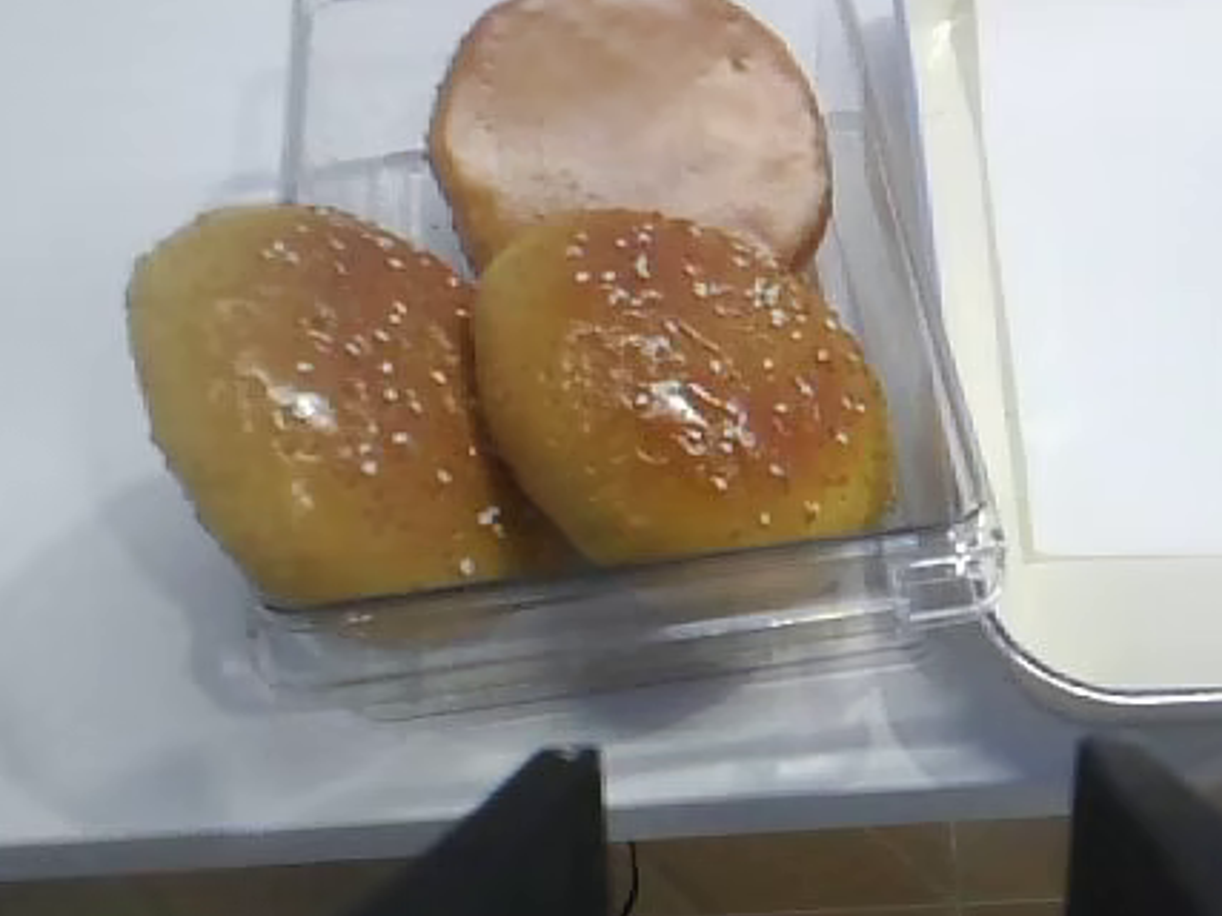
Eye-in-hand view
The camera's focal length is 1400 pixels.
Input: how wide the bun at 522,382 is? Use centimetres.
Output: 7.2
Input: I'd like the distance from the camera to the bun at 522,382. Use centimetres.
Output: 25.2
